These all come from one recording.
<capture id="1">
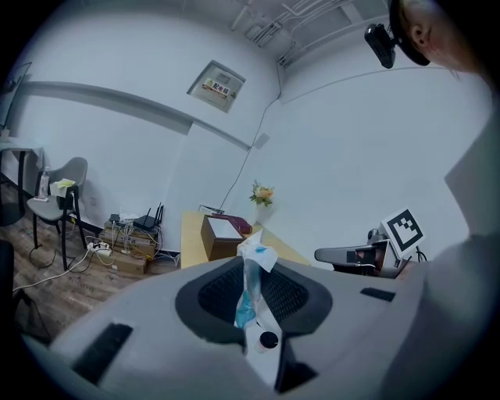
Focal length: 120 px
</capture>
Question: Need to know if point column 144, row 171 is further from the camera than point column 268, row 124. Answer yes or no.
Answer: no

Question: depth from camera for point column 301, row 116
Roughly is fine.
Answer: 91cm

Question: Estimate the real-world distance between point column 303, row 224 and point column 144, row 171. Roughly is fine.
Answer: 145cm

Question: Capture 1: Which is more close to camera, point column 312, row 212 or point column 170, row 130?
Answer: point column 312, row 212

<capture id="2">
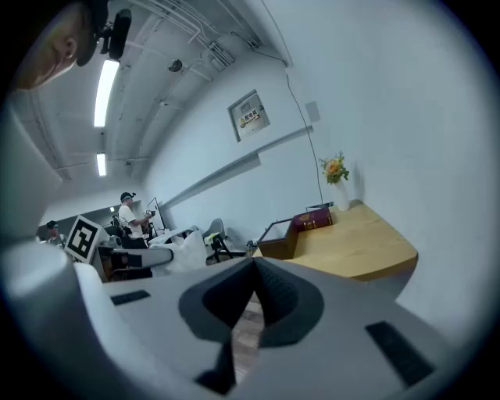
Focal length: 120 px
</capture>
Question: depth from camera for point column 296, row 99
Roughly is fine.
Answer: 97cm

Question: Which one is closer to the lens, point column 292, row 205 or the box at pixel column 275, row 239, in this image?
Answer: the box at pixel column 275, row 239

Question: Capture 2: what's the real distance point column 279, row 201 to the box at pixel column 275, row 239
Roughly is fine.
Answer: 98cm

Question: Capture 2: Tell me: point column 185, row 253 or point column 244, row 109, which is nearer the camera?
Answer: point column 185, row 253

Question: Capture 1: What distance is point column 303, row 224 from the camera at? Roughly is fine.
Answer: 68cm

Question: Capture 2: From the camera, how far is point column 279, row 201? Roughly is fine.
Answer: 137cm

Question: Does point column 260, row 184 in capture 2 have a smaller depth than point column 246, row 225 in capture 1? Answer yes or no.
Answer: no

